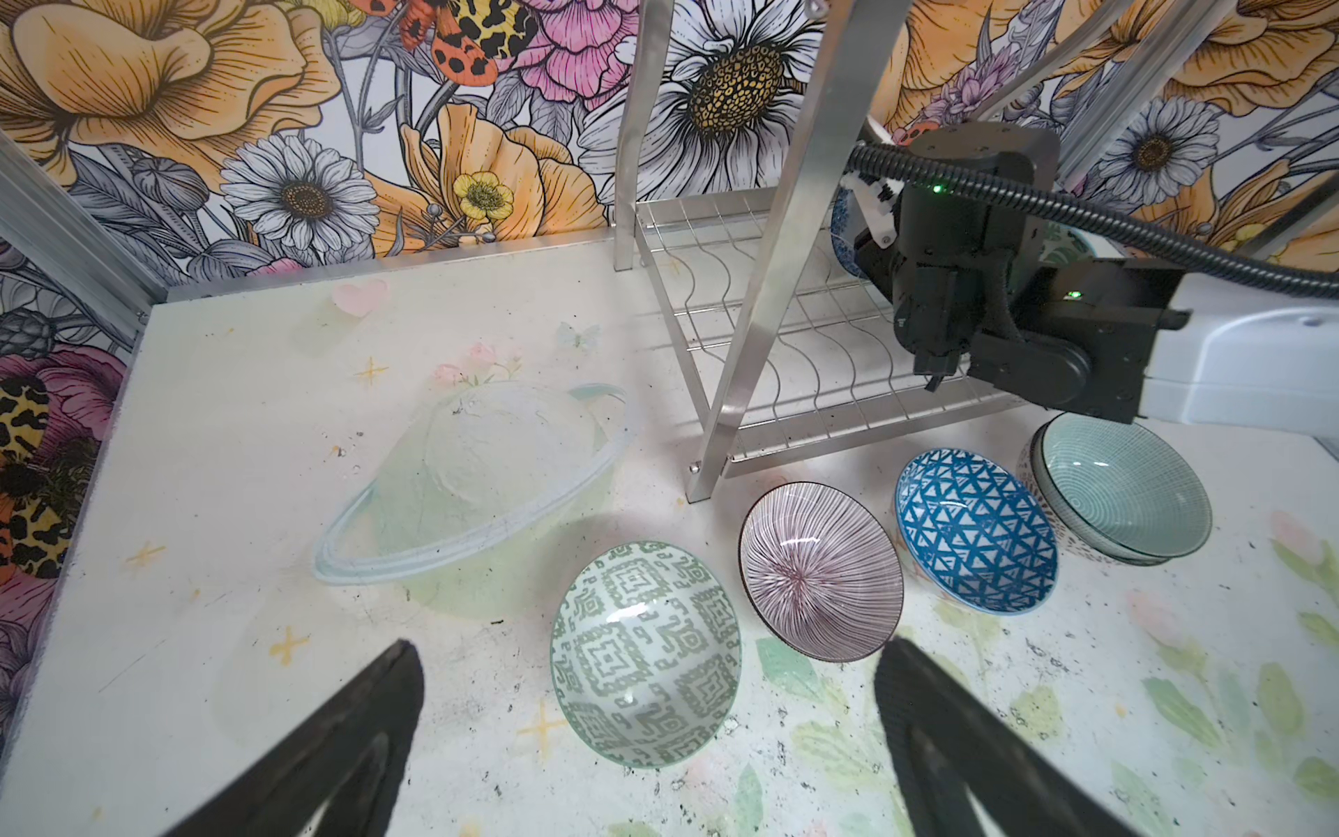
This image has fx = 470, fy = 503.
Hey, how wide's the green-patterned bowl seen at x=644, y=652, in centimetres? 11.8
In three-dimensional space, how far apart are the green-patterned bowl seen at x=644, y=652 and the blue lattice bowl seen at x=978, y=536, in centimetres? 28.1
